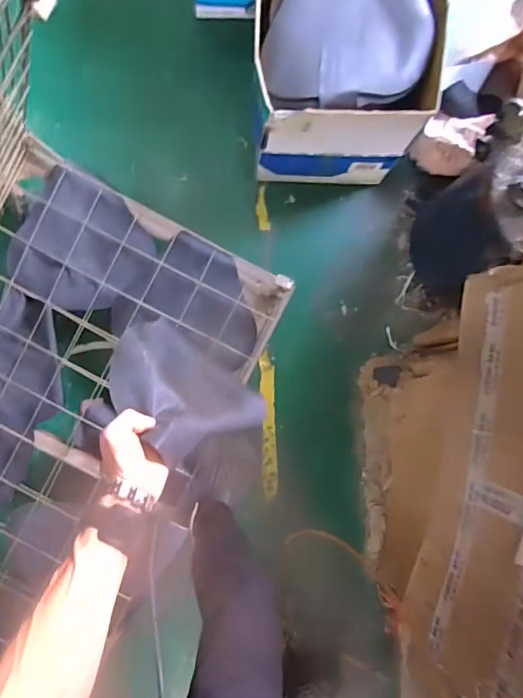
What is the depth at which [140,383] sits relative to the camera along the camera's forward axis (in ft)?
1.844

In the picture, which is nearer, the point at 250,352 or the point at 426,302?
the point at 250,352

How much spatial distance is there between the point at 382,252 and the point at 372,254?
0.025 m

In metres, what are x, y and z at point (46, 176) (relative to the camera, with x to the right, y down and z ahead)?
(-0.530, -0.425, 1.124)

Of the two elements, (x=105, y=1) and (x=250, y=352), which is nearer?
(x=250, y=352)

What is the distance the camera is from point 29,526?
106.2 cm

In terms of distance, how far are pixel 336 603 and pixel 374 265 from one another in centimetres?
92.0

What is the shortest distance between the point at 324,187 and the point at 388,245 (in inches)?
9.44

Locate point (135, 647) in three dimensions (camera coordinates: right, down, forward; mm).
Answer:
(-279, 657, 1025)

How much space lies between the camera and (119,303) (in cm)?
109.1

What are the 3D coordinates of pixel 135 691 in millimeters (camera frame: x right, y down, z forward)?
(-268, 724, 986)

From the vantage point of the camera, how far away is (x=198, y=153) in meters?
1.334

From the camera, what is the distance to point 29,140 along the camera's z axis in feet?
3.507

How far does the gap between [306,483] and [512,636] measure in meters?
0.789

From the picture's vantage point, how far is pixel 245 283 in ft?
3.734

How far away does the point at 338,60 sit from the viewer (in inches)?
38.84

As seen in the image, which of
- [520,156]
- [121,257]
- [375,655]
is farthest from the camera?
[375,655]

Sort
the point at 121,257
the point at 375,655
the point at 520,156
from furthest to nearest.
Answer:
the point at 375,655
the point at 121,257
the point at 520,156

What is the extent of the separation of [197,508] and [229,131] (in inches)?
40.21

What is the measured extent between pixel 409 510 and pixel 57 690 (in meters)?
1.045

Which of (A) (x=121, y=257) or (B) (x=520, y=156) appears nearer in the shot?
(B) (x=520, y=156)

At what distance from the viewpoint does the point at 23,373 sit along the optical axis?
1.075 metres

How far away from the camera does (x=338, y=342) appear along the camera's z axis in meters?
1.398
